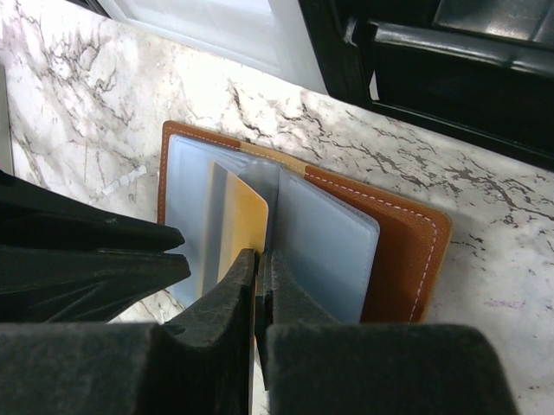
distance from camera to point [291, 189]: 0.151m
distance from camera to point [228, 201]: 0.168m
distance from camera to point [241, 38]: 0.119m
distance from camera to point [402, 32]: 0.080m
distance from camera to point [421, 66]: 0.082m
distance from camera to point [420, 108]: 0.091m
